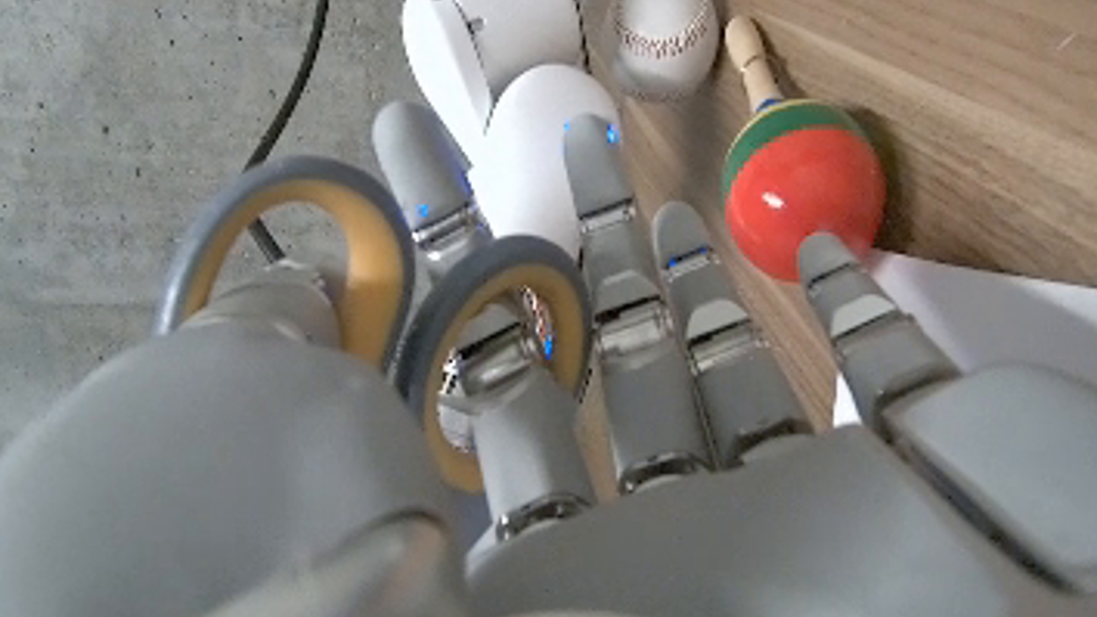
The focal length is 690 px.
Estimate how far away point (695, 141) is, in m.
0.460
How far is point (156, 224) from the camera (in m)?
0.885
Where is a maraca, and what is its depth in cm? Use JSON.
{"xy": [801, 172], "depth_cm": 22.9}
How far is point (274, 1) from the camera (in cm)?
78.4
